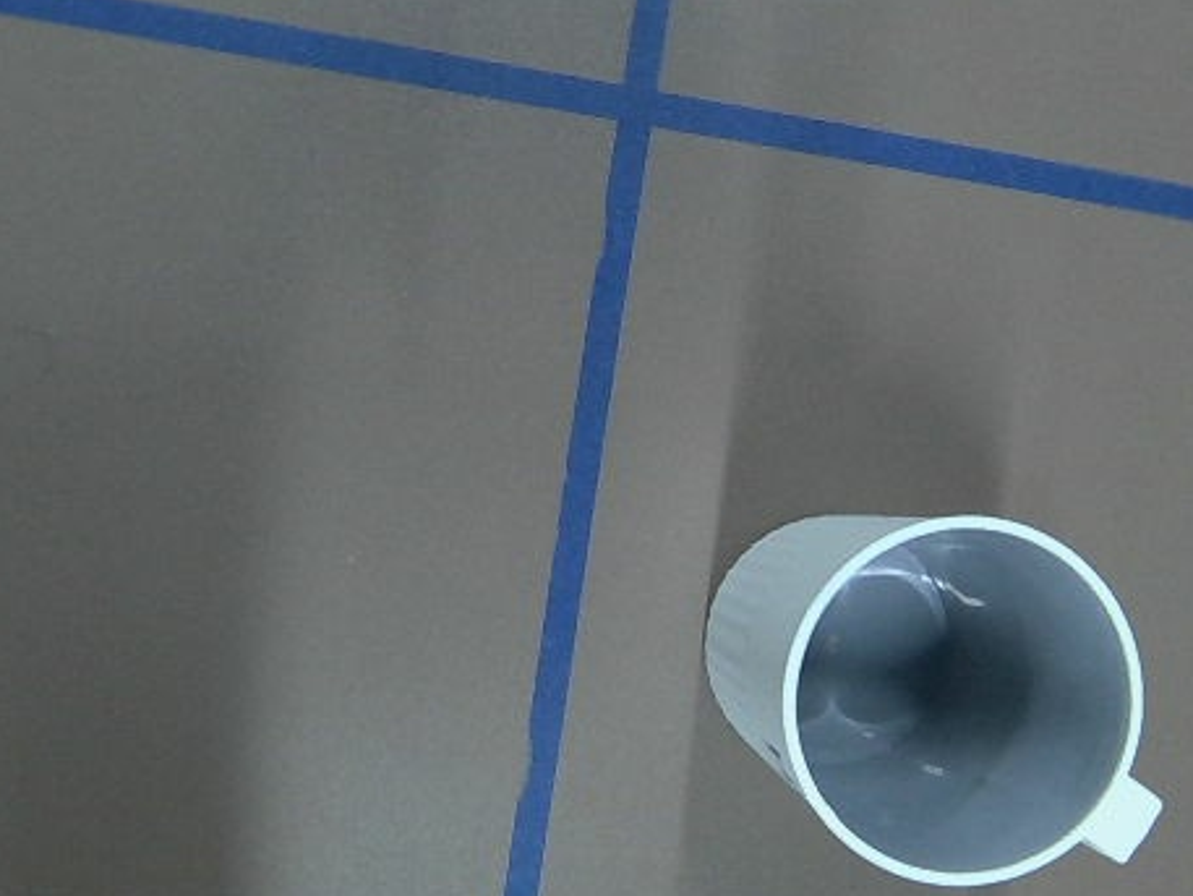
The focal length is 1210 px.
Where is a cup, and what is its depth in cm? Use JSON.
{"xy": [946, 696], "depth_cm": 35.9}
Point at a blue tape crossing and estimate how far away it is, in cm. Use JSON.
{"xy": [627, 103], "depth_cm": 34.9}
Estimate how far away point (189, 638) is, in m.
0.347
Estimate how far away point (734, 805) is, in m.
0.366
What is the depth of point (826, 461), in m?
0.362
